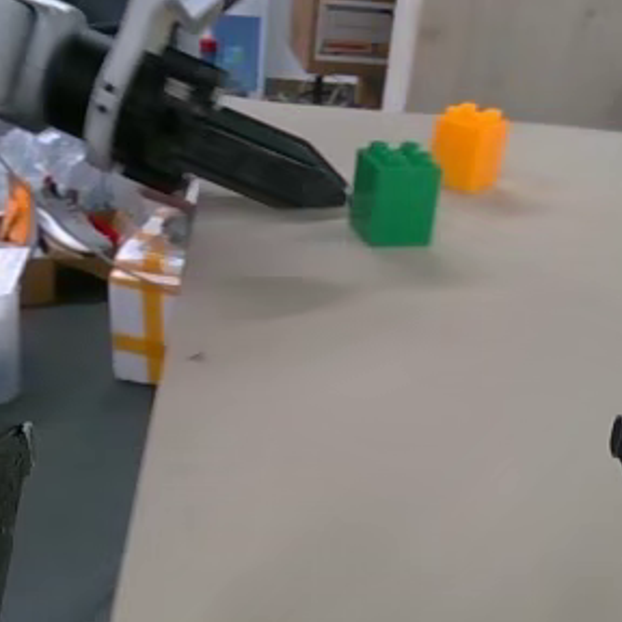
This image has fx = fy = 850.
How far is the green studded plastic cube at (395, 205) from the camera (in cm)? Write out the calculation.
Physical span ≈ 4.6 cm
Endpoints: (395, 147), (395, 245)
Apparent span = 245 - 147 = 98 px
Distance from the camera = focal length * physical span / apparent span = 850 * 4.6 / 98 = 39.9 cm
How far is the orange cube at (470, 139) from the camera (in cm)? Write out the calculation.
Physical span ≈ 4.8 cm
Endpoints: (460, 190), (477, 106)
Apparent span = sqrt((477 - 460)^2 + (190 - 106)^2) = 86 px
Distance from the camera = focal length * physical span / apparent span = 850 * 4.8 / 86 = 47.4 cm
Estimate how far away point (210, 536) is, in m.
0.223
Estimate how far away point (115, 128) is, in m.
0.375
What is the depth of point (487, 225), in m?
0.446
